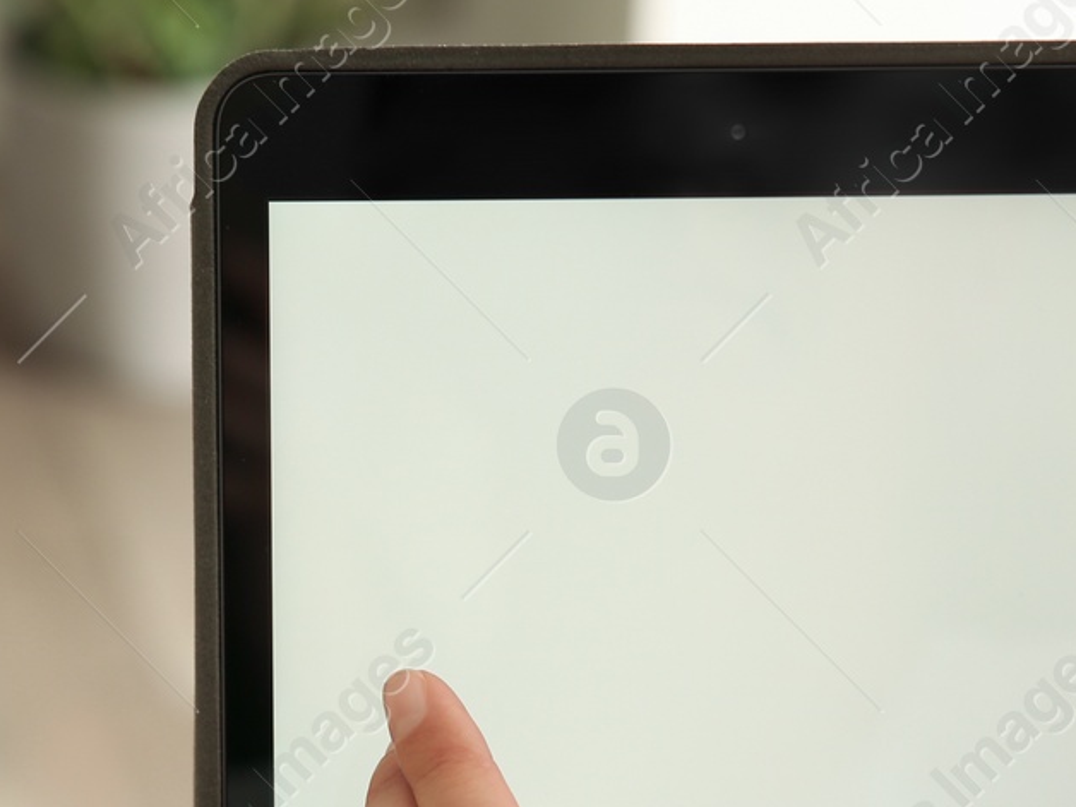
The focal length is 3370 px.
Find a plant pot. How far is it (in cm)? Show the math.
Pixel: (103, 221)
Endpoints: (81, 84), (125, 386)
Apparent span = √((125 - 81)² + (386 - 84)²) = 305 px
Physical span ≈ 14.5 cm
Depth = focal length · physical span / apparent span = 3370 · 14.5 / 305 = 160.2 cm
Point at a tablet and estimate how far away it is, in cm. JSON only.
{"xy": [780, 701], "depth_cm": 54.1}
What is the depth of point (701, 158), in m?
0.524
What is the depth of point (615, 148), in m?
0.526
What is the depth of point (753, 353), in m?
0.532
